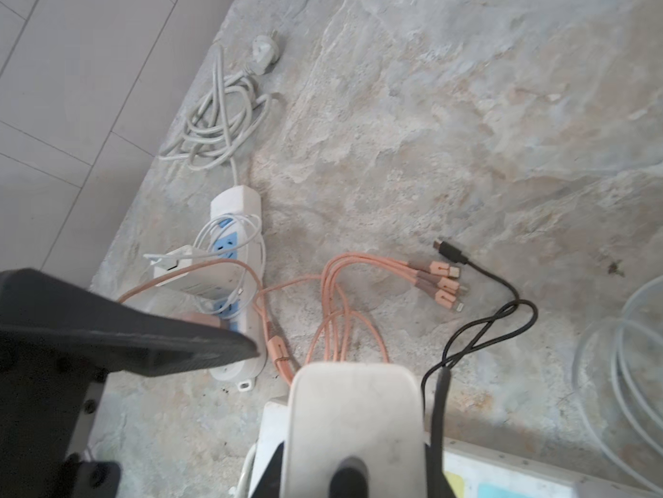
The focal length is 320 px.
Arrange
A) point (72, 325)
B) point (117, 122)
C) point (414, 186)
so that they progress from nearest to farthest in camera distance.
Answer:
point (72, 325) → point (414, 186) → point (117, 122)

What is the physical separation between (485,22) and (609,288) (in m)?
0.24

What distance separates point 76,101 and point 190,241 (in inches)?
11.25

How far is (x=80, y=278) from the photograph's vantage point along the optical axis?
0.60 meters

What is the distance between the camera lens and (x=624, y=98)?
8.57 inches

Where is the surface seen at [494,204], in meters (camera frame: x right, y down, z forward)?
(0.126, -0.031, 0.243)

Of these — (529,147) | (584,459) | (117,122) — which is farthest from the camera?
(117,122)

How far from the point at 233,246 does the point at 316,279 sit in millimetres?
97

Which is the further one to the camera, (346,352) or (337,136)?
(337,136)

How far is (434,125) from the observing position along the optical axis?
0.29 m

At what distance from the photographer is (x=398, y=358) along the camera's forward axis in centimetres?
24.7

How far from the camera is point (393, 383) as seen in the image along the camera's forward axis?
7.2 cm

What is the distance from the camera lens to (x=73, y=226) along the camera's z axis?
568 millimetres

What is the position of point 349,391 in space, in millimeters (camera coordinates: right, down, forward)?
(4, 31, 72)

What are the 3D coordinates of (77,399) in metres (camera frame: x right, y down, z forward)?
(-0.100, 0.056, 0.131)

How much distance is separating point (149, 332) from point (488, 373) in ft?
0.67

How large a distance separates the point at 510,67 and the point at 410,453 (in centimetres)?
30.3

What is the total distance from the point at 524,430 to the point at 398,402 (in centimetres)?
17.7

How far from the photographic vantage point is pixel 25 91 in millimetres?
487

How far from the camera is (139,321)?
0.11 metres

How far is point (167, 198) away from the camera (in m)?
0.50

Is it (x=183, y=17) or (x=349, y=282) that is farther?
(x=183, y=17)

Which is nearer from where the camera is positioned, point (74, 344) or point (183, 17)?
point (74, 344)
